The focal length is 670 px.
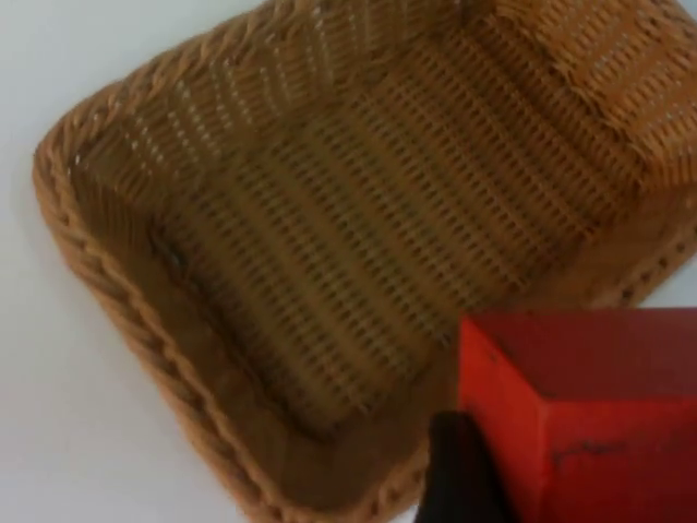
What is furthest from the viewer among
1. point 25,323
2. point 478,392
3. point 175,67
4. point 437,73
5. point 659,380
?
point 437,73

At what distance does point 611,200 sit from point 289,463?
20.8 cm

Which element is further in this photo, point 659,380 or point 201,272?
point 201,272

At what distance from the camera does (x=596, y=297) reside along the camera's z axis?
273 millimetres

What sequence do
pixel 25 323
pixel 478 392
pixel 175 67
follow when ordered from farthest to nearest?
1. pixel 25 323
2. pixel 175 67
3. pixel 478 392

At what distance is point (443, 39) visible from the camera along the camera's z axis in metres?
0.36

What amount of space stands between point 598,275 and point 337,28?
0.525 feet

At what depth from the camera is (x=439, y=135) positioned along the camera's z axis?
0.34 meters

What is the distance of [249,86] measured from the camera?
29.7 cm

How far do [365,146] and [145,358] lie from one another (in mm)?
156

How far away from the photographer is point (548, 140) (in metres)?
0.35

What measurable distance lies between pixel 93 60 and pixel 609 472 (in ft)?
1.08

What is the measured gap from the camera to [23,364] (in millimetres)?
289

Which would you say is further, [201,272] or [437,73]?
[437,73]

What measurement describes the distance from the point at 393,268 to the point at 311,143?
7.4 centimetres

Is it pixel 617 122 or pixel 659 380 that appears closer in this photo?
pixel 659 380

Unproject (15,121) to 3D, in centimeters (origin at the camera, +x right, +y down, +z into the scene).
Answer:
(-15.8, -6.6, 32.4)

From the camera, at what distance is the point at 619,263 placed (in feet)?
0.96

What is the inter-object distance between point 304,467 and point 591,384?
7.70 inches

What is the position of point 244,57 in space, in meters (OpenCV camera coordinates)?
(-0.044, -0.086, 0.285)

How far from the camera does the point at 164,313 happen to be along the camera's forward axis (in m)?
0.26

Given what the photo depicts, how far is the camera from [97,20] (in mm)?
347

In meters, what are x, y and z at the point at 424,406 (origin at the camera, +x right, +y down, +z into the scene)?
(0.032, 0.060, 0.276)
